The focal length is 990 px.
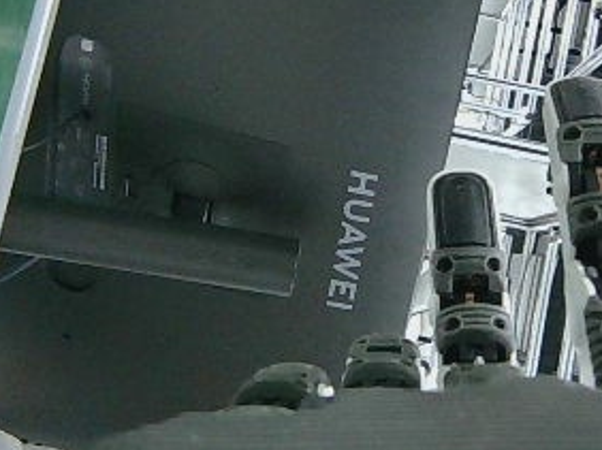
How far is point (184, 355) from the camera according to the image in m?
0.748

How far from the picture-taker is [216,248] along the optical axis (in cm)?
61.4

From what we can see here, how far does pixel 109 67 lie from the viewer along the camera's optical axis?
663mm

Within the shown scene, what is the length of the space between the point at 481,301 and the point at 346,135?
41.9 cm

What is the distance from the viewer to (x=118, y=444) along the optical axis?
9.5 cm

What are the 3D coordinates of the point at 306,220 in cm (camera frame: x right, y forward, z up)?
(0.4, 66.9, 0.3)

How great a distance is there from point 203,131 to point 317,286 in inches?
5.20

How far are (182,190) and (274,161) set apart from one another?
0.229 feet

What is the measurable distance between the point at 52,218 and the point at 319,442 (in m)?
0.548

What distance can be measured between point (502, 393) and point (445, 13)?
0.508m

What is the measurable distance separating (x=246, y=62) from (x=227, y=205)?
10.2 centimetres

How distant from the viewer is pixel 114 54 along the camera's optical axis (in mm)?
659

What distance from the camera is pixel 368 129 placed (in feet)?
2.064

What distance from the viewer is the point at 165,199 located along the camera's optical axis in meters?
0.688

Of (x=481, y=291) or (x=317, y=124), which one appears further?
(x=317, y=124)

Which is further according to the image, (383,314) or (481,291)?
(383,314)

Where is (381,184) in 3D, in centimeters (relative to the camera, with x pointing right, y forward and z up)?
(5.2, 64.5, 2.6)

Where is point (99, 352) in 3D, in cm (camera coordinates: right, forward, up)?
(-14.9, 77.1, -9.4)

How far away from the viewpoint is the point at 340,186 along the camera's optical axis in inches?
25.65

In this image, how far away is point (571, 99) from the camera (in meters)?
0.202
